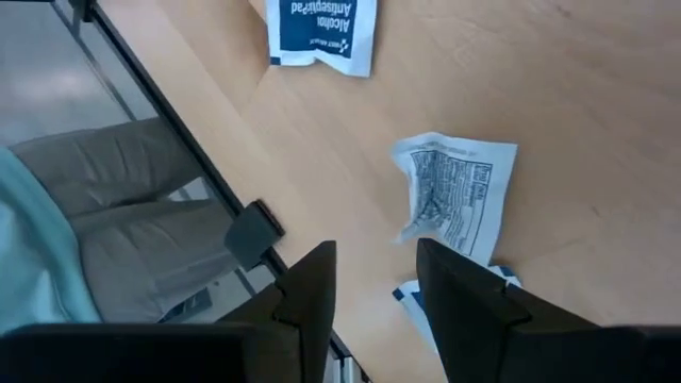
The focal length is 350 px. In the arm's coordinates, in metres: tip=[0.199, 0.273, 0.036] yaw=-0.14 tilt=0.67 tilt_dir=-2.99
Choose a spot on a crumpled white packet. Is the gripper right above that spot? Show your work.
Crumpled white packet: pixel (458, 202)
Going straight down, the gripper lands at: (410, 216)
Gap right in the image ≈ 0.015 m
Gap up in the image ≈ 0.011 m
Image right, in the arm's axes = (cos(yaw), sin(yaw)) = (cos(-0.14), sin(-0.14)) = (0.990, -0.140)
Image up, in the arm's axes = (-sin(yaw), cos(yaw)) = (0.140, 0.990)
Move = gap right × image right + gap up × image up = 0.015 × (0.990, -0.140) + 0.011 × (0.140, 0.990) = (0.016, 0.009) m
New position = tip + move = (0.199, 0.273) + (0.016, 0.009) = (0.215, 0.282) m
Distance to move = √(0.016² + 0.009²) = 0.018 m
Lined up (within 0.02 m)? 0.018 < 0.02, so yes
